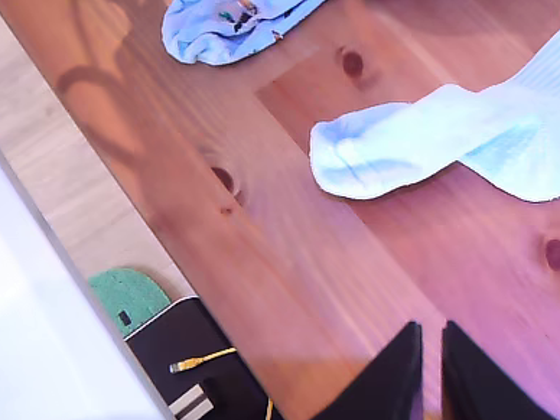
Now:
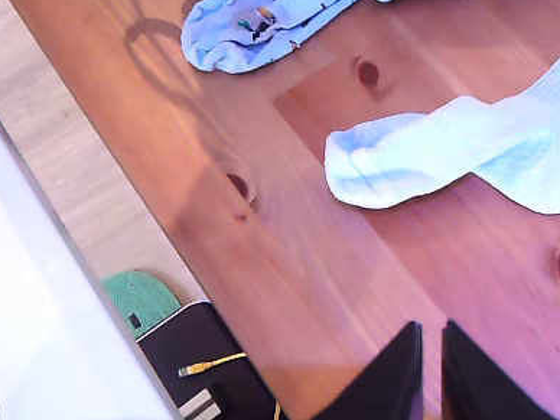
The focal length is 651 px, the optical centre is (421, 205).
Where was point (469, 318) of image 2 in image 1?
[460, 308]
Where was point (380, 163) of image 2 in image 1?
[366, 154]
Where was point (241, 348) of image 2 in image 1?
[231, 343]
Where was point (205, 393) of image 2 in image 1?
[197, 389]
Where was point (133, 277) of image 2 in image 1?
[122, 274]
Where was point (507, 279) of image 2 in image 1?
[495, 267]
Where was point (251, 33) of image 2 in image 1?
[233, 25]
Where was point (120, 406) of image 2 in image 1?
[107, 402]
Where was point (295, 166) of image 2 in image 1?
[280, 158]
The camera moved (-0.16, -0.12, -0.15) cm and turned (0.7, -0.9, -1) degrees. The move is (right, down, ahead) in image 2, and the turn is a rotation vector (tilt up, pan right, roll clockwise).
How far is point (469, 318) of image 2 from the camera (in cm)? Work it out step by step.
Same point in image 1: (460, 308)
Lens distortion: small
With the camera's turn undone = (460, 308) rotated by (-0.7, 0.9, 1) degrees = (468, 317)
Shift in x = 468 - 469 = -1 px, too small to triangulate
Depth by eye: about 31.8 cm
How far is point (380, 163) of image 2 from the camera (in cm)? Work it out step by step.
Same point in image 1: (366, 154)
Lens distortion: small
With the camera's turn undone = (366, 154) rotated by (-0.7, 0.9, 1) degrees = (377, 161)
Shift in x = 377 - 380 = -3 px, too small to triangulate
Depth by eye: about 32.9 cm
